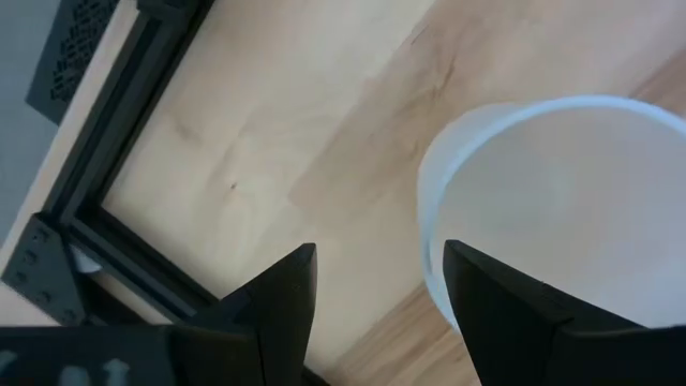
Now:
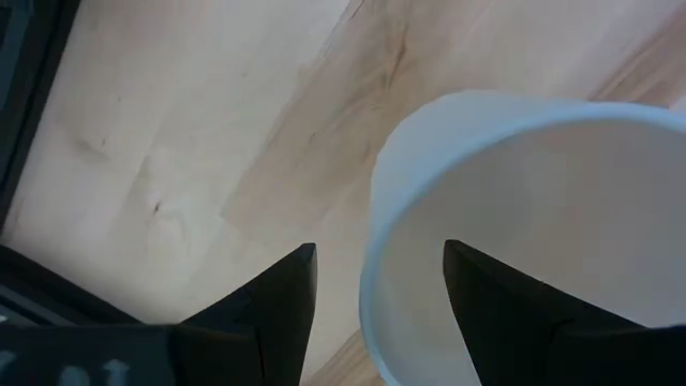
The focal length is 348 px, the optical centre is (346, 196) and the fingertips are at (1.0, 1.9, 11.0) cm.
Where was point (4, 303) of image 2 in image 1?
[99, 253]
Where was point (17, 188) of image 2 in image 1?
[125, 162]
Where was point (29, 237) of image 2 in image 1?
[125, 202]
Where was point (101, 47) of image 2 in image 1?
[213, 54]
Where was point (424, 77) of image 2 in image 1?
[468, 92]
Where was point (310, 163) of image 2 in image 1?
[367, 157]
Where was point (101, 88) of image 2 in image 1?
[207, 85]
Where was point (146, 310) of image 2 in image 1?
[207, 277]
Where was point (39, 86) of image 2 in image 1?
[162, 81]
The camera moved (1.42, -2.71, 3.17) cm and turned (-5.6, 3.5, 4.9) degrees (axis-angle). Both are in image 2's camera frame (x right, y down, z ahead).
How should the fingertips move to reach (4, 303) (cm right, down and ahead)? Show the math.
In image 1: (99, 253)
Lens distortion: small
With the camera's turn undone = (99, 253) rotated by (5.6, -3.5, -4.9) degrees = (74, 243)
Parallax in x = 74 - 4 = 70 px
Pixels from centre = 74 - 346 = -272 px
Depth = (focal length · move right - pixels from centre · move ahead) / parallax = (348 · 1.42 - (-272) · 3.17) / 70 = (494.16 - (-862.24)) / 70 = 1356.4 / 70 = 19.4 cm
Right of the camera ≈ -19.2 cm
Down from the camera ≈ 6.1 cm
Offset = (right, down, depth) - fingertips = (-19.2, 6.1, 19.4) - (1.0, 1.9, 11.0) = (-20.2, 4.2, 8.4) cm
Between the fingers? no
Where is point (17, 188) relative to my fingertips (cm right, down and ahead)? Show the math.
In image 1: (125, 162)
Lens distortion: small
With the camera's turn undone = (125, 162) rotated by (5.6, -3.5, -4.9) degrees = (87, 146)
Parallax in x = 87 - 17 = 70 px
Pixels from centre = 87 - 346 = -259 px
Depth = (focal length · move right - pixels from centre · move ahead) / parallax = (348 · 1.42 - (-259) · 3.17) / 70 = (494.16 - (-821.03)) / 70 = 1315.19 / 70 = 18.8 cm
Right of the camera ≈ -18.0 cm
Down from the camera ≈ -0.5 cm
Offset = (right, down, depth) - fingertips = (-18.0, -0.5, 18.8) - (1.0, 1.9, 11.0) = (-19.0, -2.4, 7.8) cm
Between the fingers? no
